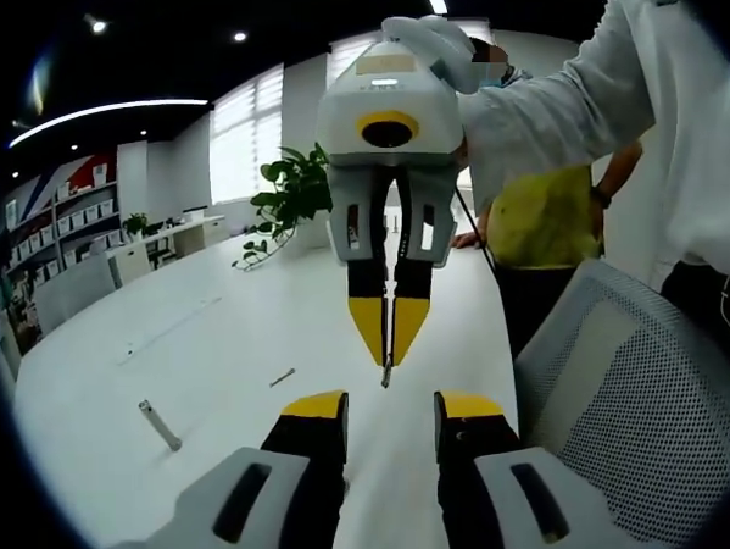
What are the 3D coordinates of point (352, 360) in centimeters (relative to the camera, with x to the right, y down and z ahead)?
(-1.7, 10.9, 31.5)

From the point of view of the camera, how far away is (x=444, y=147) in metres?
0.117

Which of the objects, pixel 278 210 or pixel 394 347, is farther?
pixel 278 210

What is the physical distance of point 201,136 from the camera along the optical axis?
3260 millimetres

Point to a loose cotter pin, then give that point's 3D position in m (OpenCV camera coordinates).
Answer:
(282, 376), at (-0.104, 0.124, 0.289)

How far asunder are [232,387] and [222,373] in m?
0.036

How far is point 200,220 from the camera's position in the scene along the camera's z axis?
2.804m

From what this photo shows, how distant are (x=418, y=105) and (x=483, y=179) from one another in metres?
0.143

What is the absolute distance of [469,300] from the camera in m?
0.437

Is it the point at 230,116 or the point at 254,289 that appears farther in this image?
the point at 230,116

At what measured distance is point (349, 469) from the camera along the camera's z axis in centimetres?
17.1

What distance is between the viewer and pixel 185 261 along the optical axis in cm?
88.8

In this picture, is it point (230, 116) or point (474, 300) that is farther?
point (230, 116)

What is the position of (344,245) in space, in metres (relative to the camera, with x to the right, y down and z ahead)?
(-0.013, -0.017, 0.156)

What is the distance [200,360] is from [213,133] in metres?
4.347

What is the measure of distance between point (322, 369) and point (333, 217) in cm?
21.1

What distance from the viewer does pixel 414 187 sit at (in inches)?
5.78

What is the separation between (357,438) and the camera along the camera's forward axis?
20.2cm
